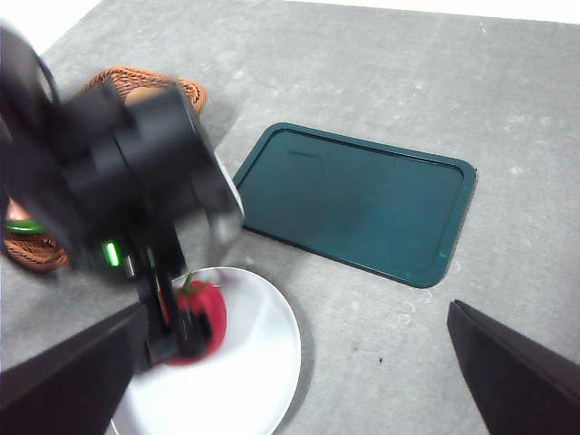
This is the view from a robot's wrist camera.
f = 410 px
### For alignment with the wicker basket at (37, 253), is a left correction of the hand required?
1: Yes 2: No
1

### To grab the dark green tray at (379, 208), do I steer left or right?
1: right 2: left
1

